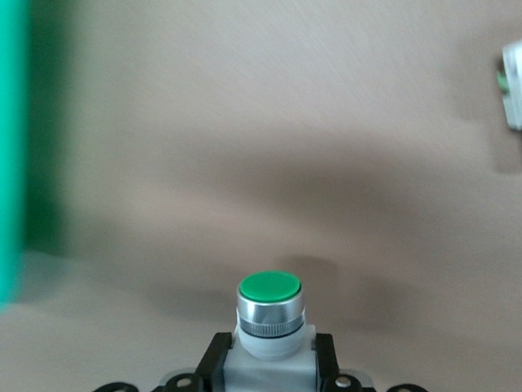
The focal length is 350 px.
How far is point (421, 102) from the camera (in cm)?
16.6
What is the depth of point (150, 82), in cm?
17.2
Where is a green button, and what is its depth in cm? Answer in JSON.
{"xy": [268, 286], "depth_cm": 14.0}
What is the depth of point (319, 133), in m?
0.17
